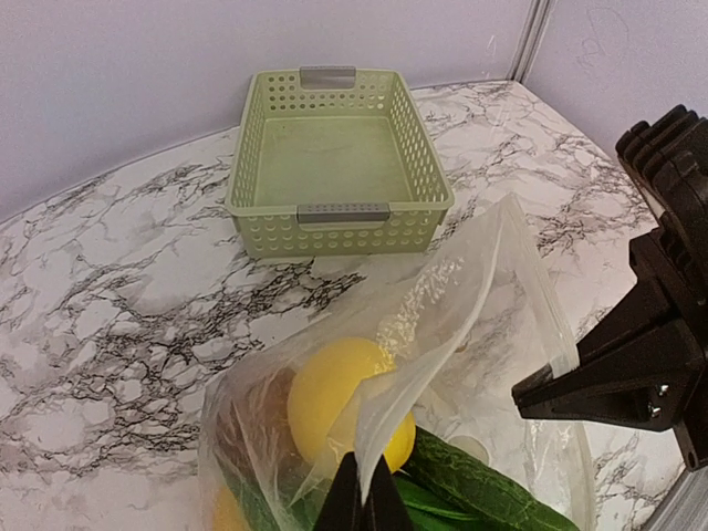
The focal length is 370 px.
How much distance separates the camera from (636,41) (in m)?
0.456

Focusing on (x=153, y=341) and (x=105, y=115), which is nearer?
(x=153, y=341)

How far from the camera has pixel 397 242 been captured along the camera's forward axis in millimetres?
383

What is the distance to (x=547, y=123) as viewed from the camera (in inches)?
24.03

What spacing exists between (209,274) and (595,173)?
23.97 inches

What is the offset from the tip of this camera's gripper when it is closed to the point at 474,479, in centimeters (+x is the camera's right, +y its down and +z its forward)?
(5.4, 4.7, 6.3)

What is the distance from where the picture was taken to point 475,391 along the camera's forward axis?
1.035 ft

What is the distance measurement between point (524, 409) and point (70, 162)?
611mm

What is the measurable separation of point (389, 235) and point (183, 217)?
245 mm

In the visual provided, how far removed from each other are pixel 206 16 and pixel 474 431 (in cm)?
56.6

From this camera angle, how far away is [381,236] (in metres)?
0.365

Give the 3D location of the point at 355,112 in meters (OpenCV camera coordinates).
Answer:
(-0.008, -0.244, 0.533)

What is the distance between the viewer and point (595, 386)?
12.5 cm

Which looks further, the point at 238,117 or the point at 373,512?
the point at 238,117

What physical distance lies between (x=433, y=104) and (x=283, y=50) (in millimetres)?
269

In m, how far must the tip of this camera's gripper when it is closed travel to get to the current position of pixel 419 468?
0.100

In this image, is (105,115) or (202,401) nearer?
(202,401)

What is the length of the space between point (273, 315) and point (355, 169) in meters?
0.224

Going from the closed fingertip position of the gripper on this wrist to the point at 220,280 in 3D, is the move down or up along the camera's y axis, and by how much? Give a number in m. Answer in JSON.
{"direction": "up", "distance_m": 0.045}

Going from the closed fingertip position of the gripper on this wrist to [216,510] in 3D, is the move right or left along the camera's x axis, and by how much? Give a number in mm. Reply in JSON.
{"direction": "left", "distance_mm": 112}

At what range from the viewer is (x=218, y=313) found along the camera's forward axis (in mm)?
343

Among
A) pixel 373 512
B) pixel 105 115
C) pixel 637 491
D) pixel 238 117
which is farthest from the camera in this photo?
pixel 238 117

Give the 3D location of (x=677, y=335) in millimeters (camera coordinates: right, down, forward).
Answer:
(119, 24, 104)

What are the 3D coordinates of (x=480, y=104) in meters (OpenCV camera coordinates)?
(0.219, -0.307, 0.612)

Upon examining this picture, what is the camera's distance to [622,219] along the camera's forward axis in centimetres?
47.8

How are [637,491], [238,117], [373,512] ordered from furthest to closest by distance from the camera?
[238,117] > [637,491] > [373,512]

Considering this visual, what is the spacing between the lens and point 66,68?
12.76 inches
